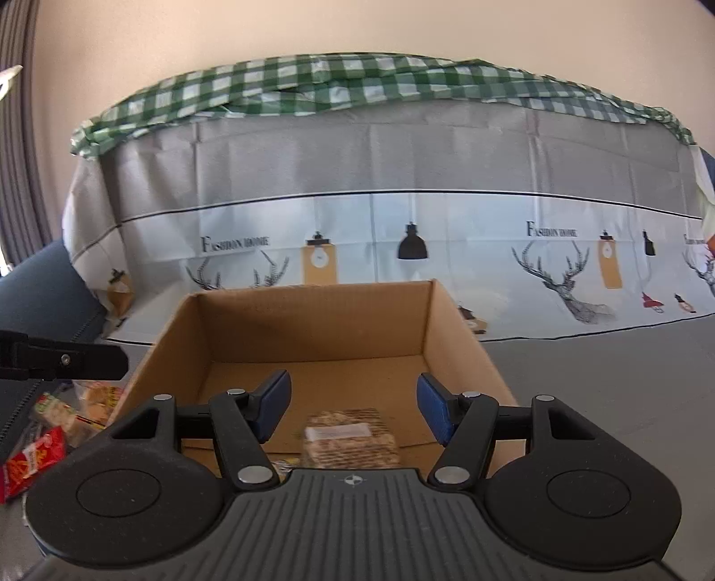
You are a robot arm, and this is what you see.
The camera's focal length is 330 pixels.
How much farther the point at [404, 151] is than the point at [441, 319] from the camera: 20.9 centimetres.
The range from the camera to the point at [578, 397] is 34.5 centimetres.
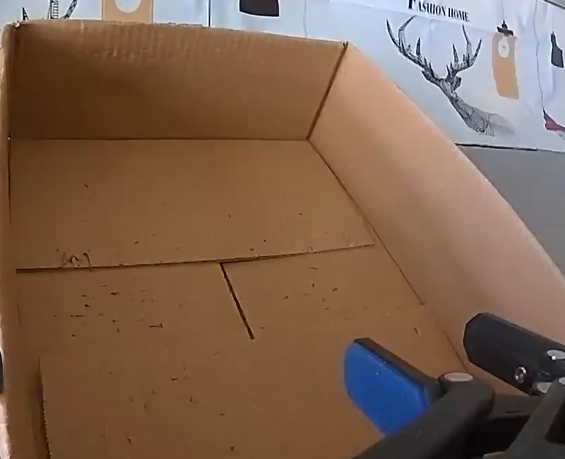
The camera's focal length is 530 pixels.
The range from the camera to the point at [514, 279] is 30.7 centimetres.
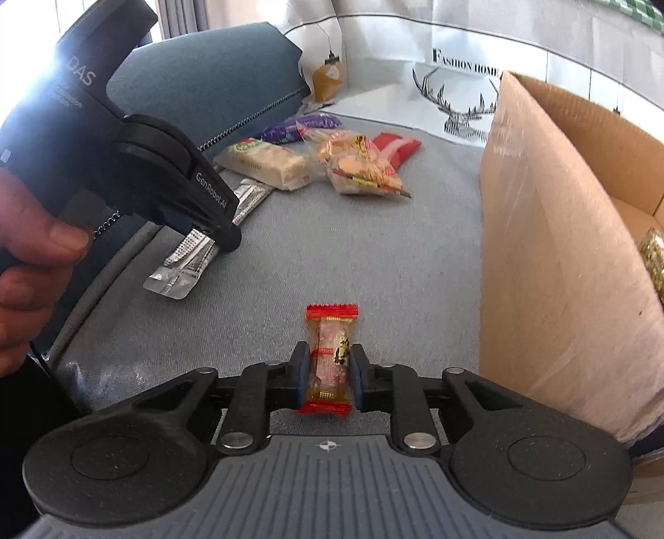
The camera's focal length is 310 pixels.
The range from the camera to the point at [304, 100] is 48.9 centimetres.
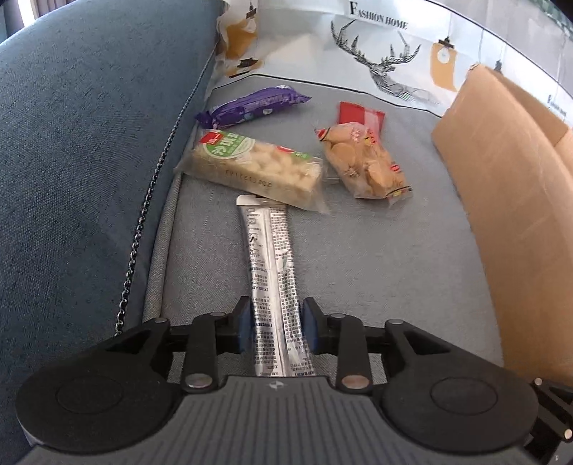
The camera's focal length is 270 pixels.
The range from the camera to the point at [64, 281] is 7.9 centimetres.
